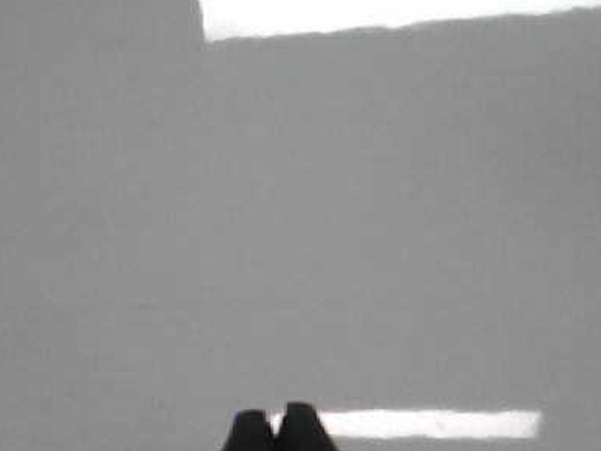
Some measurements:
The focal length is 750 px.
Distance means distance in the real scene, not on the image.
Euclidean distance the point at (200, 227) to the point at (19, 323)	0.075 m
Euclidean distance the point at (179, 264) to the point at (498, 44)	0.143 m
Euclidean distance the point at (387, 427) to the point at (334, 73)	0.131 m
